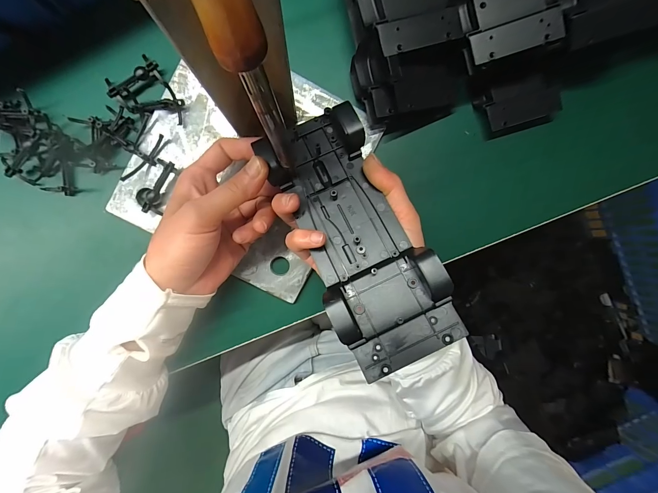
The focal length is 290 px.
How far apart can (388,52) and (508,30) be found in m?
0.101

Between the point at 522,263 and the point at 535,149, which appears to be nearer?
the point at 535,149

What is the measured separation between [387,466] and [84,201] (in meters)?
0.358

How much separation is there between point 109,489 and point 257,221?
0.284 meters

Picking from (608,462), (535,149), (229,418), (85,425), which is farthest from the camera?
(608,462)

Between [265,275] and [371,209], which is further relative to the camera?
[265,275]

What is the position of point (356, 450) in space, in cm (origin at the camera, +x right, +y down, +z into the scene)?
(2.9, 21.4, 31.0)

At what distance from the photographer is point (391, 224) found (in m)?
0.215

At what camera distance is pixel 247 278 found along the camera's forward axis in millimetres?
283

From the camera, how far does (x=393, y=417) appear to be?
0.340 meters

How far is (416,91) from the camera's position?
0.853 ft

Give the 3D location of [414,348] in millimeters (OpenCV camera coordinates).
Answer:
(54, 65, 187)

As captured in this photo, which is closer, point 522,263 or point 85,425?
point 85,425

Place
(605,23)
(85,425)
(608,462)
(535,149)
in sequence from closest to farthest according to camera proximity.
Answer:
(85,425) → (605,23) → (535,149) → (608,462)

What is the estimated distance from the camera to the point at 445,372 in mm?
256

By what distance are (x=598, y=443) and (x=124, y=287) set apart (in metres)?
1.134

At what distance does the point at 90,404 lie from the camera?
8.48 inches

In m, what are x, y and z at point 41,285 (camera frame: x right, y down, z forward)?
(-0.276, 0.038, 0.283)

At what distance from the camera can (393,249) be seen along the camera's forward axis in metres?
0.208

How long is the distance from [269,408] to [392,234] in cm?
28.9

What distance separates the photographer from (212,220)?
0.202 m

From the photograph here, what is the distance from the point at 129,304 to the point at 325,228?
0.154 metres

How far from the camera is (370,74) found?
0.872ft
